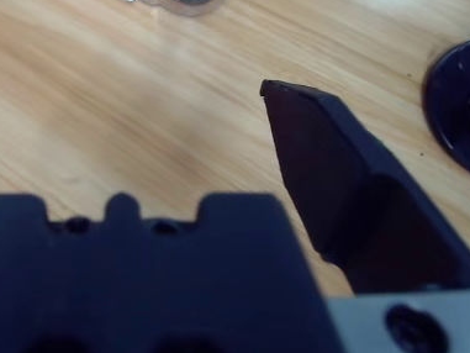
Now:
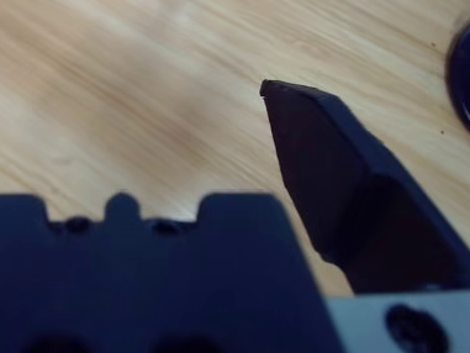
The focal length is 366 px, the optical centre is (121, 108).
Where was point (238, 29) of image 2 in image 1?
[232, 61]
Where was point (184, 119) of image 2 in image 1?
[183, 142]
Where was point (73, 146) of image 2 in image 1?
[82, 166]
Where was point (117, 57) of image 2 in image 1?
[123, 86]
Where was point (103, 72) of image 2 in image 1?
[110, 99]
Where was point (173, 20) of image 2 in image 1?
[173, 54]
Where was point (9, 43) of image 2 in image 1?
[26, 74]
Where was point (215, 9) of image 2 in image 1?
[210, 44]
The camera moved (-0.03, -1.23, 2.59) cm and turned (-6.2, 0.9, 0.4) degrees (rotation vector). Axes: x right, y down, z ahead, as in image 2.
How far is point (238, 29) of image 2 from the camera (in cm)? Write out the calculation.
Match in image 1: (232, 61)
Lens distortion: small
With the camera's turn undone = (232, 61) rotated by (6.2, -0.9, -0.4) degrees = (227, 20)
Shift in x = 227 - 238 = -11 px
Pixels from centre = 227 - 121 = 106 px
Depth = (focal length × move right - pixels from centre × move ahead) / shift = (366 × (-0.03) - 106 × 2.59) / (-11) = (-10.98 - 274.54) / (-11) = -285.52 / (-11) = 26.0 cm
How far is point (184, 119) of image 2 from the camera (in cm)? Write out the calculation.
Match in image 1: (183, 142)
Lens distortion: small
With the camera's turn undone = (183, 142) rotated by (6.2, -0.9, -0.4) degrees = (177, 102)
Shift in y = 102 - 119 = -17 px
Pixels from centre = 102 - 108 = -6 px
Depth = (focal length × move down - pixels from centre × move ahead) / shift = (366 × (-1.23) - (-6) × 2.59) / (-17) = (-450.18 - (-15.54)) / (-17) = -434.64 / (-17) = 25.6 cm
